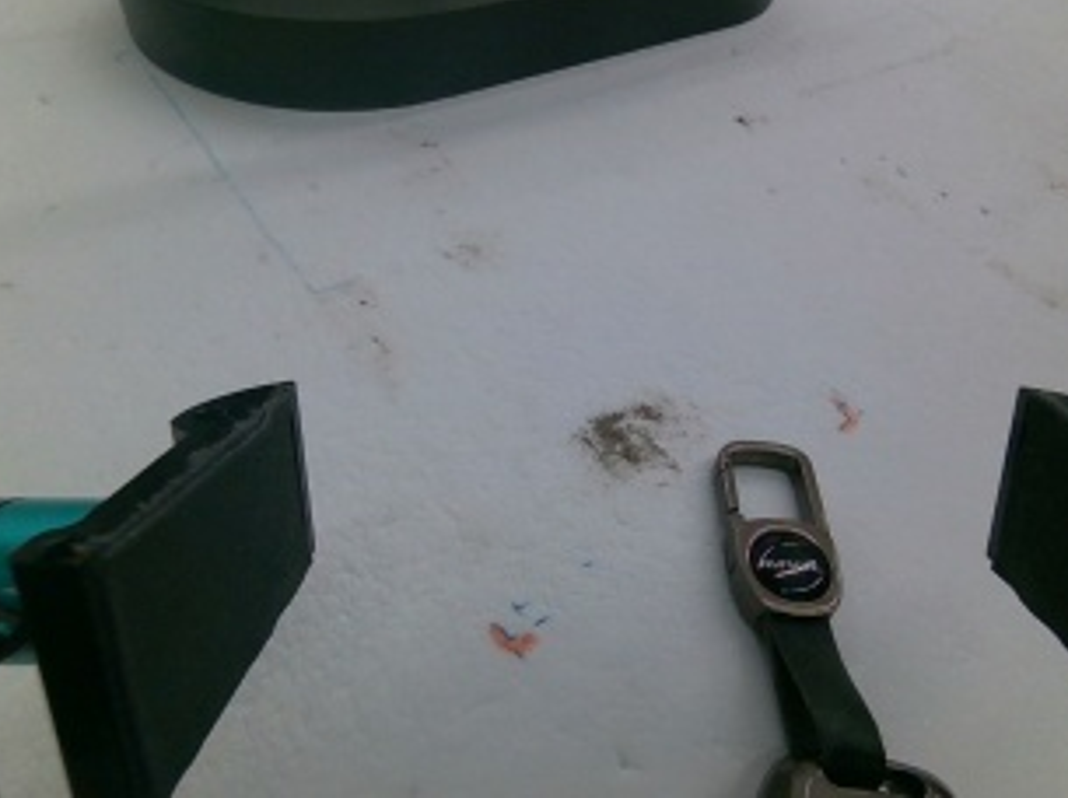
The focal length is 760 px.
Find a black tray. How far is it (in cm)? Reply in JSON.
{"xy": [288, 33], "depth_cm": 23.1}
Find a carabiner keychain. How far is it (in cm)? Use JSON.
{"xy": [835, 764], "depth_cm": 12.0}
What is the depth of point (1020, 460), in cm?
9.2
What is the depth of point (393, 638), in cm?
13.8
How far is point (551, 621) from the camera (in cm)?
14.4
